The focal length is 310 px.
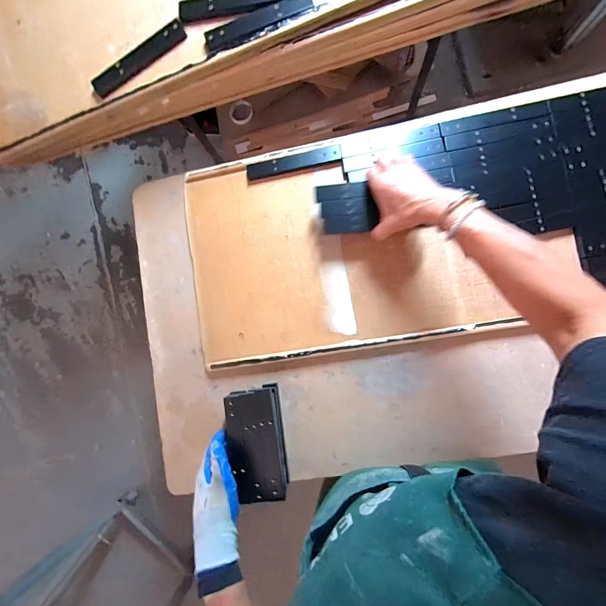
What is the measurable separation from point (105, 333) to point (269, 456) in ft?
4.704

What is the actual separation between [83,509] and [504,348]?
1.986 m

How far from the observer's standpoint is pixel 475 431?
0.558 meters

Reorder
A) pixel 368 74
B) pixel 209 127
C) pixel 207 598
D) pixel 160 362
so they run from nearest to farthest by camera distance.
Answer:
1. pixel 207 598
2. pixel 160 362
3. pixel 368 74
4. pixel 209 127

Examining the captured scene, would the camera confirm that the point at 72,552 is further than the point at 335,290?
Yes

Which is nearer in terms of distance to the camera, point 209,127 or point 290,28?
point 290,28

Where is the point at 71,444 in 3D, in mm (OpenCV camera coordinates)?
(-1235, 754, 1634)

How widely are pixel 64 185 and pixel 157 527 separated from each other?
6.095ft

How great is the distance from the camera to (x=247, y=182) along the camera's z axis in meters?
0.622

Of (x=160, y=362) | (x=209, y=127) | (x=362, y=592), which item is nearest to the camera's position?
(x=362, y=592)

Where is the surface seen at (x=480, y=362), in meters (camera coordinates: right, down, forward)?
(0.324, 0.110, 0.561)

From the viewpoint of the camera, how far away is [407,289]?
57.4 cm

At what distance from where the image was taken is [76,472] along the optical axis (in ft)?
5.244

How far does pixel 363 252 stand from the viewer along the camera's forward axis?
586 millimetres

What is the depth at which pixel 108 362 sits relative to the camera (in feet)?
5.270

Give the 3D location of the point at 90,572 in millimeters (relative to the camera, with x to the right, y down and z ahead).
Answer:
(-1111, 1409, 1603)

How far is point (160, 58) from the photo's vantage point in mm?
532

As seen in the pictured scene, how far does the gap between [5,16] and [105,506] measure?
186.6cm

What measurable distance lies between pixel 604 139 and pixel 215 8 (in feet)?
2.357

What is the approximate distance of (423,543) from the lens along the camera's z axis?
0.225m

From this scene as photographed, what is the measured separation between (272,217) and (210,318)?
0.240 m

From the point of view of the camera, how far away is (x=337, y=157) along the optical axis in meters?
0.601

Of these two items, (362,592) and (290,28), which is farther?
(290,28)
